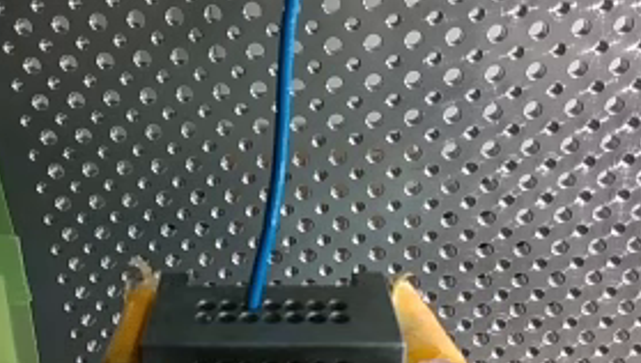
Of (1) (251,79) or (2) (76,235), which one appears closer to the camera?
(1) (251,79)

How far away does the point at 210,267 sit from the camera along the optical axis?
1.332ft

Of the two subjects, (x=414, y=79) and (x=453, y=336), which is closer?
(x=414, y=79)

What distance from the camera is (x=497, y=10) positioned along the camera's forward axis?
1.155ft

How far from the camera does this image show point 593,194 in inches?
15.29

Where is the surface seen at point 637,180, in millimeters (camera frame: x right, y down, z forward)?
(167, 0, 385)

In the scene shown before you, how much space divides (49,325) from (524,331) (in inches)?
11.51

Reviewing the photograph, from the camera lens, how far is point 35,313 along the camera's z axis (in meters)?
0.419

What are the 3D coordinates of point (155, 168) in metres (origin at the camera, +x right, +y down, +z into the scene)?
(-0.093, -0.007, 0.385)

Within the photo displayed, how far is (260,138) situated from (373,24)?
0.084 m

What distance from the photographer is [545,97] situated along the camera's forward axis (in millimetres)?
368

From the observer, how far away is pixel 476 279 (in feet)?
1.340

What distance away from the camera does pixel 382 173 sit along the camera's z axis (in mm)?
384

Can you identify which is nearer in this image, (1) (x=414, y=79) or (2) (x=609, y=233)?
(1) (x=414, y=79)

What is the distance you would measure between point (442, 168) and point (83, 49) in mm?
202

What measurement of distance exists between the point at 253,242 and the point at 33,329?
156 mm

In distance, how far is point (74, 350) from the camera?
0.430 meters
